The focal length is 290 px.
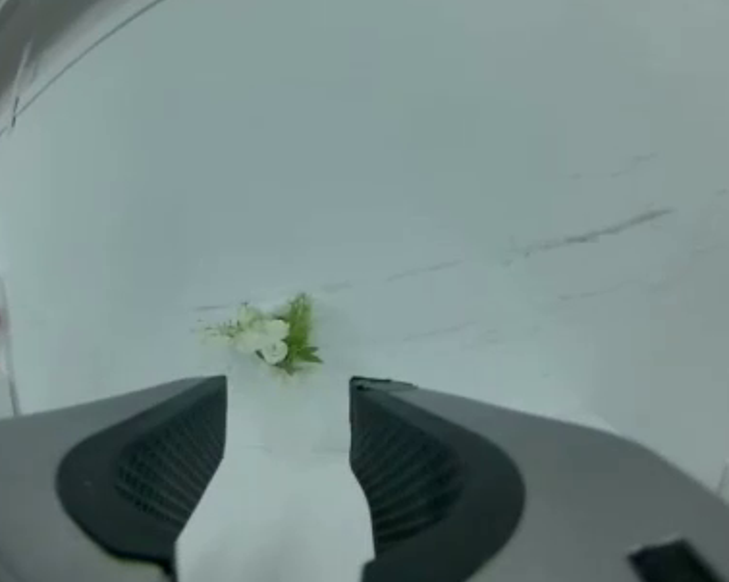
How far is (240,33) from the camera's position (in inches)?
21.08

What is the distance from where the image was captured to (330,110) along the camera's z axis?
1.739 feet

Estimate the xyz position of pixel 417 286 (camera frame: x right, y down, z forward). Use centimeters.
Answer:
(9.3, -0.8, 53.1)

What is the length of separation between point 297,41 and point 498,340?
0.768 m

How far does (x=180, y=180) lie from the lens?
0.558 m

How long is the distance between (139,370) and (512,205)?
88.9cm

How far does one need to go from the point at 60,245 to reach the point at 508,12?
56.50 inches

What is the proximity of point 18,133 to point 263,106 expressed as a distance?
4.738 ft

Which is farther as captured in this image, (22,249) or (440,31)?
(22,249)

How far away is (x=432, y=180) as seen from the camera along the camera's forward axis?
524 millimetres

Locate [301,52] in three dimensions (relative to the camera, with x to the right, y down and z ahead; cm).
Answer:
(-11.6, -54.8, 52.9)

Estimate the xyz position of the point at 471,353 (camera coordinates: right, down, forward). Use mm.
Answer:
(187, 110, 526)

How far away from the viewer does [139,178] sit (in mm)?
567

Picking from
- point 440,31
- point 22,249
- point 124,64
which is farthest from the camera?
point 22,249

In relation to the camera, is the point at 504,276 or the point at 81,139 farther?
the point at 81,139

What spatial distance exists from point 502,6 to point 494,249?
58.4 centimetres

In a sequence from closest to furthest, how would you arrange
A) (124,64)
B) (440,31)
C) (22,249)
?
(440,31)
(124,64)
(22,249)

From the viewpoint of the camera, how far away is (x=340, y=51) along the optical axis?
0.524 metres

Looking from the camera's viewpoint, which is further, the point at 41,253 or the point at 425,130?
the point at 41,253

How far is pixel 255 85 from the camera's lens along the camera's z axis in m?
0.539

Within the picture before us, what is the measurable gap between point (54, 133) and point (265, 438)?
4.302ft

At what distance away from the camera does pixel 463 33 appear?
1.662 ft

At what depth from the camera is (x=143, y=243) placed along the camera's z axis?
1.875ft
